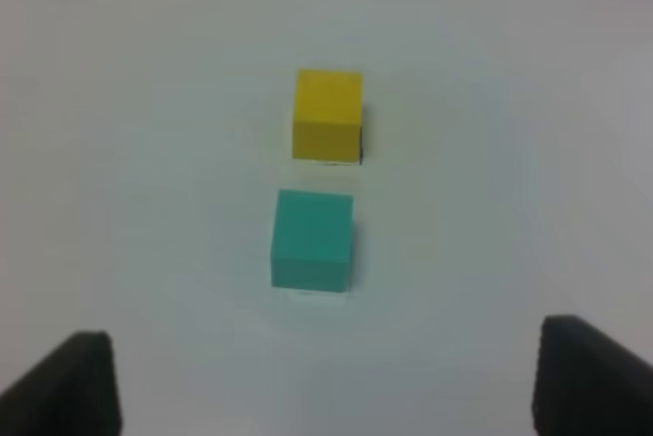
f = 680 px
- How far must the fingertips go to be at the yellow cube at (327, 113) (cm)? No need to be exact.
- 29 centimetres
